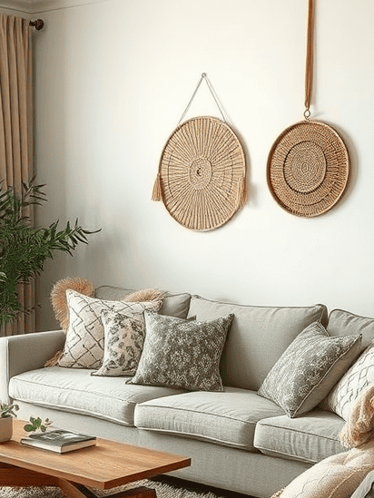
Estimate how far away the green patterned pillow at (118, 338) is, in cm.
493.0
